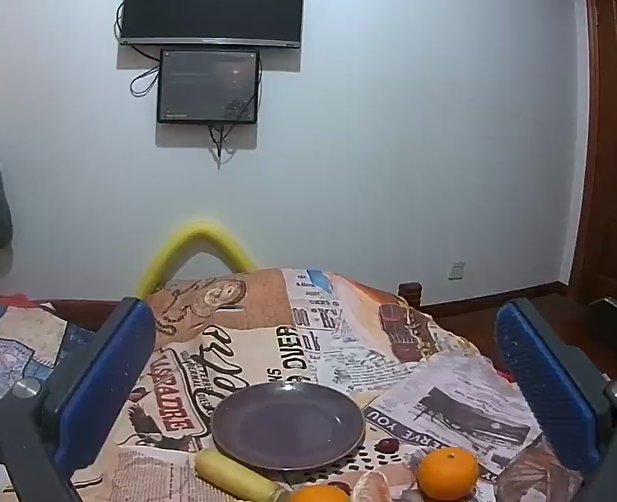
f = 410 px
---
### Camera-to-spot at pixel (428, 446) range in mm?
In camera coordinates, the spot at pixel (428, 446) has a depth of 466 mm.

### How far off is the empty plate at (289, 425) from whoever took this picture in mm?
The depth at the empty plate at (289, 425) is 517 mm.

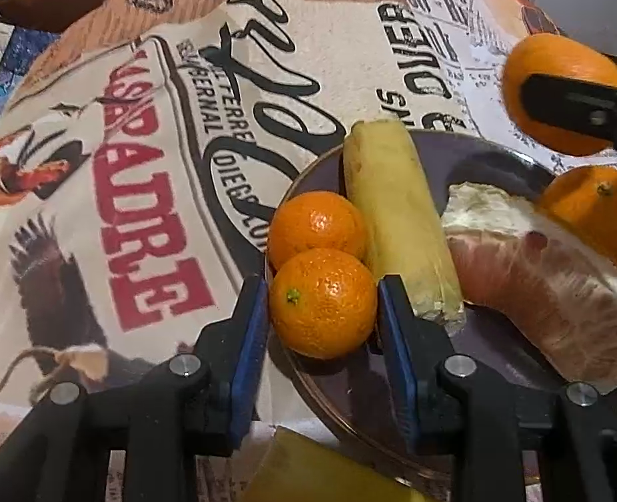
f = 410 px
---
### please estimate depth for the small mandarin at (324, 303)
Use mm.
From the viewpoint of this photo, the small mandarin at (324, 303) is 112 mm away.

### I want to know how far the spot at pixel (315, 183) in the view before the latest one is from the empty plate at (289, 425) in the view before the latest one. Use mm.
The estimated distance from the empty plate at (289, 425) in the view before the latest one to the spot at pixel (315, 183) in the view before the latest one is 1338 mm.

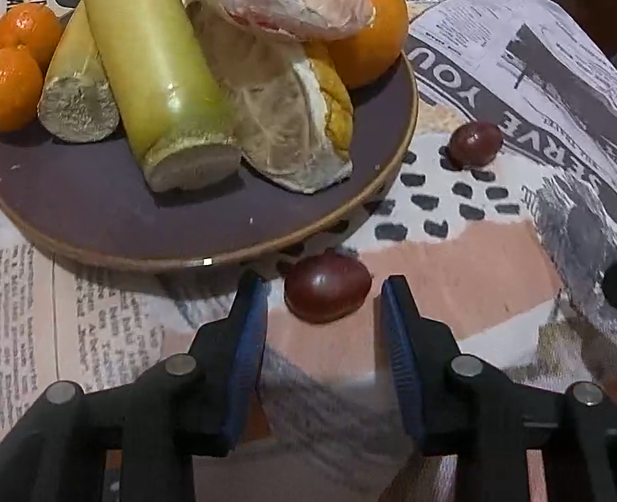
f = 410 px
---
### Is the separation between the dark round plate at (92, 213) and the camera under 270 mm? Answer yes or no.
Yes.

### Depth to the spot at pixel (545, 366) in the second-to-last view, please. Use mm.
Along the camera's viewing axis, the spot at pixel (545, 366) in the second-to-last view is 160 mm out.

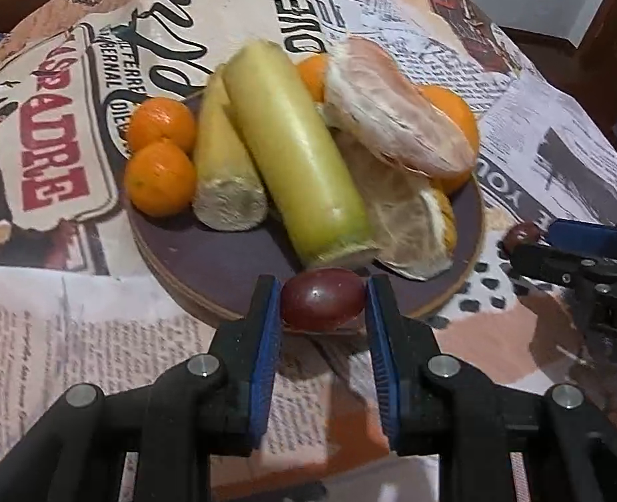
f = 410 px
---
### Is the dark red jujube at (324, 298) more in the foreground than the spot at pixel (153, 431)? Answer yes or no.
No.

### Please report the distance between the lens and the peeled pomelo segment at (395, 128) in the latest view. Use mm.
The z-distance from the camera to the peeled pomelo segment at (395, 128) in the latest view is 156 mm.

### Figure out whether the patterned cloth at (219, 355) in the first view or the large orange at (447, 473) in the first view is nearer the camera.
Between the large orange at (447, 473) in the first view and the patterned cloth at (219, 355) in the first view, the lens is nearest to the large orange.

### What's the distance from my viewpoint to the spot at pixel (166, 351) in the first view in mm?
The spot at pixel (166, 351) in the first view lies at roughly 711 mm from the camera.

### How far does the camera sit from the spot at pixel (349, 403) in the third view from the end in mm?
The distance between the camera and the spot at pixel (349, 403) in the third view from the end comes out to 136 mm.

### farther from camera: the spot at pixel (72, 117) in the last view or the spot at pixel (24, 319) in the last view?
Of the spot at pixel (72, 117) in the last view and the spot at pixel (24, 319) in the last view, the more distant from the viewpoint is the spot at pixel (72, 117) in the last view.

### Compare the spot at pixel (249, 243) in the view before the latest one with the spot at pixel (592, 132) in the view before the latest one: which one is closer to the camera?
For the spot at pixel (249, 243) in the view before the latest one versus the spot at pixel (592, 132) in the view before the latest one, closer to the camera is the spot at pixel (249, 243) in the view before the latest one.

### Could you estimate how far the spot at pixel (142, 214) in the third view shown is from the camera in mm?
The z-distance from the camera to the spot at pixel (142, 214) in the third view shown is 130 mm.

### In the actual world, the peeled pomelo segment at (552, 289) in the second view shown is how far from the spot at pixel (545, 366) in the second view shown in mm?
The peeled pomelo segment at (552, 289) in the second view shown and the spot at pixel (545, 366) in the second view shown sit about 41 mm from each other.

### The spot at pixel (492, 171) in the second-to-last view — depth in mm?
The camera is separated from the spot at pixel (492, 171) in the second-to-last view by 167 mm.

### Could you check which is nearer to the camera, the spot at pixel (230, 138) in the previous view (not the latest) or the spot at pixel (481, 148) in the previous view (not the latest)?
In the comparison between the spot at pixel (230, 138) in the previous view (not the latest) and the spot at pixel (481, 148) in the previous view (not the latest), the closer to the camera is the spot at pixel (230, 138) in the previous view (not the latest).

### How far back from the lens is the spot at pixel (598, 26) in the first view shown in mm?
From the lens, the spot at pixel (598, 26) in the first view shown is about 1670 mm away.

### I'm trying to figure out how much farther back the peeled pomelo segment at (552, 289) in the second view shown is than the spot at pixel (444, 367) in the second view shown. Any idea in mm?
Relative to the spot at pixel (444, 367) in the second view shown, the peeled pomelo segment at (552, 289) in the second view shown is further back by 64 mm.

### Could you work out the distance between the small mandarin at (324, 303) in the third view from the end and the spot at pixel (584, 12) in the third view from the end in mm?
As the crow flies, the small mandarin at (324, 303) in the third view from the end to the spot at pixel (584, 12) in the third view from the end is 2146 mm.

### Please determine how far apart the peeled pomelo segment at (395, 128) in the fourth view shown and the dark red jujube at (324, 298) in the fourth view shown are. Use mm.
The vector from the peeled pomelo segment at (395, 128) in the fourth view shown to the dark red jujube at (324, 298) in the fourth view shown has a length of 78 mm.

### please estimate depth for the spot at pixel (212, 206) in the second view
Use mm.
The depth at the spot at pixel (212, 206) in the second view is 194 mm.

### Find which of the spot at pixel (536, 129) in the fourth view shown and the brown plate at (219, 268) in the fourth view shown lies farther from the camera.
Measured from the camera, the farther of the spot at pixel (536, 129) in the fourth view shown and the brown plate at (219, 268) in the fourth view shown is the spot at pixel (536, 129) in the fourth view shown.

